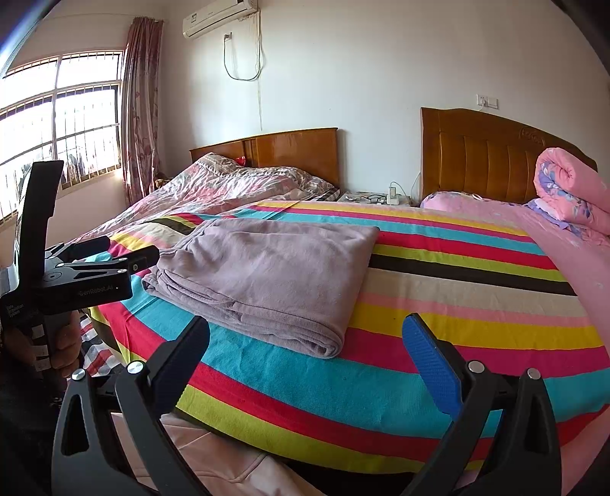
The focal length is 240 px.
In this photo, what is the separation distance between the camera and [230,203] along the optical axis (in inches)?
46.12

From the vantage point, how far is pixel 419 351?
0.293 ft

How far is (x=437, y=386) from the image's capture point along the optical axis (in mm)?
68

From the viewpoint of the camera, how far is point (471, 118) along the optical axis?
3.450ft

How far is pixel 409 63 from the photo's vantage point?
3.634ft

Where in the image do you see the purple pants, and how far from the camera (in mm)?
(266, 275), 264 mm

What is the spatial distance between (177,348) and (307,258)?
22.6 centimetres

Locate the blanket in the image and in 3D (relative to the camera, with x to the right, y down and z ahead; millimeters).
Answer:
(457,305), at (191, 67, 247)

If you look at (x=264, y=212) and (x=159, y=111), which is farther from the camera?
(x=159, y=111)

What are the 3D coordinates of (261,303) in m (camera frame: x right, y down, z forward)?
(-0.044, 0.049, 0.221)

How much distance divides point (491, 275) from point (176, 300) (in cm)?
47.4

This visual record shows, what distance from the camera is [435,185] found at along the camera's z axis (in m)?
1.304

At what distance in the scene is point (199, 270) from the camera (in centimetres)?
28.4

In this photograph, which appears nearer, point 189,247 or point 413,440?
point 413,440

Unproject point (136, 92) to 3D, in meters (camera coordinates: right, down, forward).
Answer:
(-1.667, -1.562, 1.429)

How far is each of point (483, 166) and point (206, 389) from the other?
1672 mm

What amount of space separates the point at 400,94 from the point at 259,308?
167.5 cm

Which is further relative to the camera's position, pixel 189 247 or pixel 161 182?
pixel 161 182

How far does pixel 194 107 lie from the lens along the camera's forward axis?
5.905 feet
